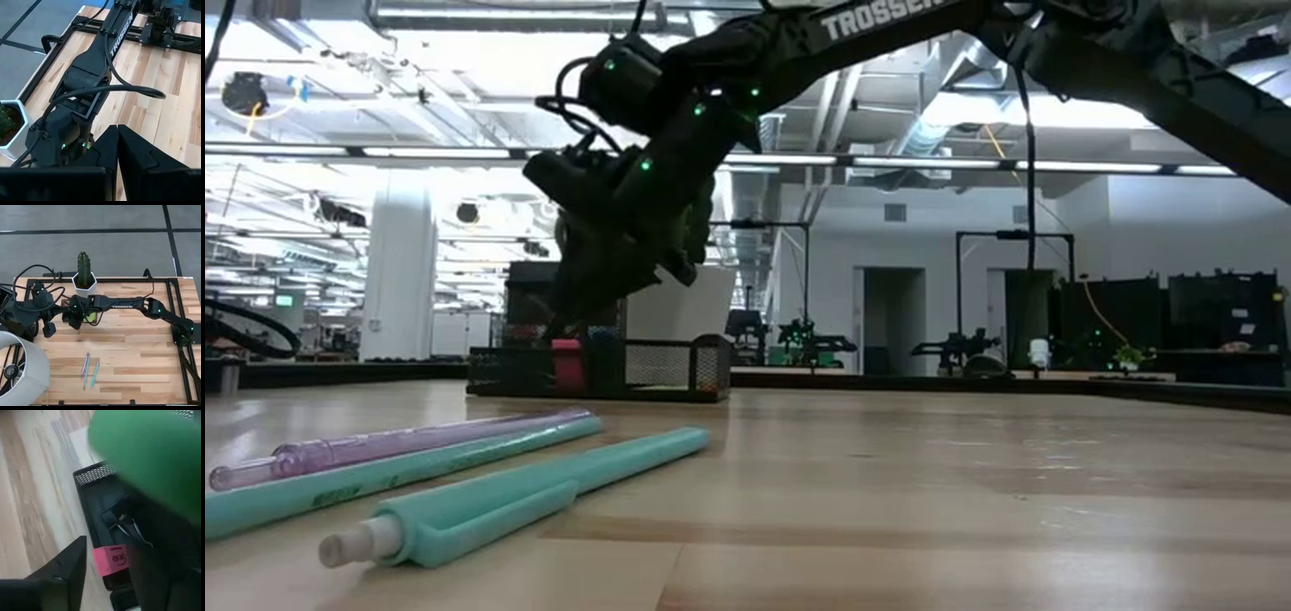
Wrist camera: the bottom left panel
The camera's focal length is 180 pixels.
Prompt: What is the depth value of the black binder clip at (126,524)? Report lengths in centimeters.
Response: ~17.0 cm

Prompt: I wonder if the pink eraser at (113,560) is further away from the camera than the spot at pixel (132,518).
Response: nope

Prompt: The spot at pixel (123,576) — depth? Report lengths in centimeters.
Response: ~15.3 cm

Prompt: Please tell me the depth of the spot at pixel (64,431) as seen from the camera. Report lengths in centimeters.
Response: ~22.3 cm

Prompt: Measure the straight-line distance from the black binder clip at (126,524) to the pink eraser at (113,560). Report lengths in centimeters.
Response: ~4.2 cm

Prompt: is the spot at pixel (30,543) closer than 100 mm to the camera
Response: nope

